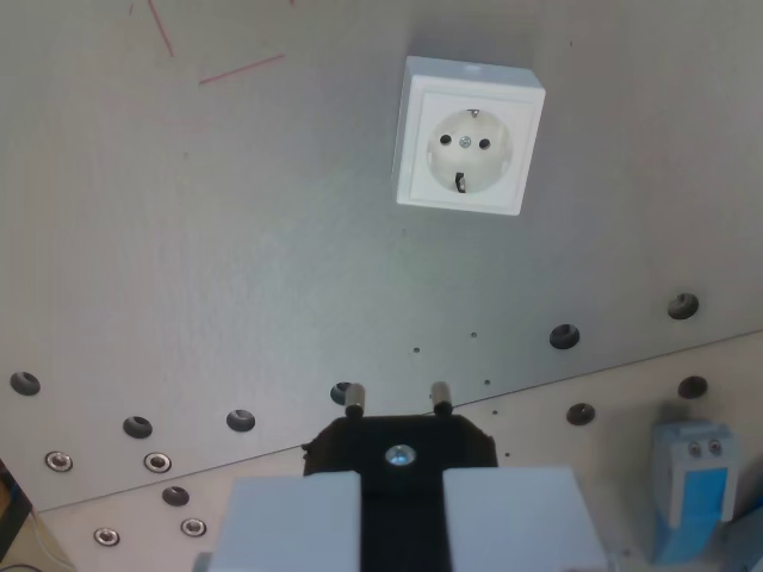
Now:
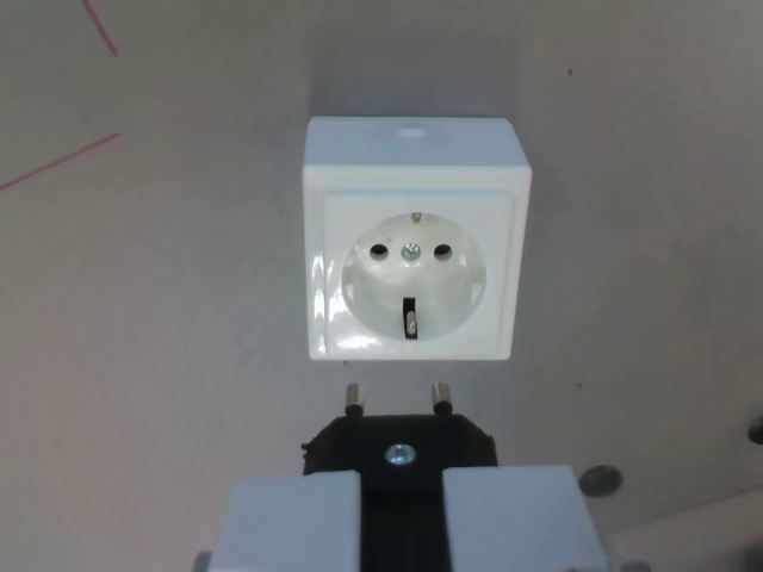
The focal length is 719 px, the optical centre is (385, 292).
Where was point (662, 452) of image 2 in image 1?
[608, 319]
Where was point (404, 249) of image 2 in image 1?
[461, 140]
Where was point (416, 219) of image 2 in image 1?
[474, 115]
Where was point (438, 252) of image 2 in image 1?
[481, 144]
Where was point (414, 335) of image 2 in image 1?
[463, 190]
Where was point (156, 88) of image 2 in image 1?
[313, 27]
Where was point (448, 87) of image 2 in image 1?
[495, 45]
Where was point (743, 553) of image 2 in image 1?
[660, 408]
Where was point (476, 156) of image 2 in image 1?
[513, 81]
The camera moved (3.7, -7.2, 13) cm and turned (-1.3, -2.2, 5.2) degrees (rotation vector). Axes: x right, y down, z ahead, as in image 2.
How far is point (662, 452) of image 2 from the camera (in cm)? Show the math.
In image 1: (608, 319)
Lens distortion: small
With the camera's turn undone = (608, 319) rotated by (1.3, 2.2, -5.2) degrees = (639, 281)
Parallax in y = 281 − 452 = -171 px
Pixels from centre = 281 − 292 = -11 px
Depth = (focal length × move down − pixels from centre × move ahead) ÷ parallax = (719 × (-7.2) − (-11) × 13) ÷ (-171) = (-5176.8 − (-143)) ÷ (-171) = -5033.8 ÷ (-171) = 29.4 cm
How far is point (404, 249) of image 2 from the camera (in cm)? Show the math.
In image 1: (461, 140)
Lens distortion: small
With the camera's turn undone = (461, 140) rotated by (1.3, 2.2, -5.2) degrees = (474, 115)
Parallax in y = 115 − 249 = -134 px
Pixels from centre = 115 − 292 = -177 px
Depth = (focal length × move down − pixels from centre × move ahead) ÷ parallax = (719 × (-7.2) − (-177) × 13) ÷ (-134) = (-5176.8 − (-2301)) ÷ (-134) = -2875.8 ÷ (-134) = 21.5 cm
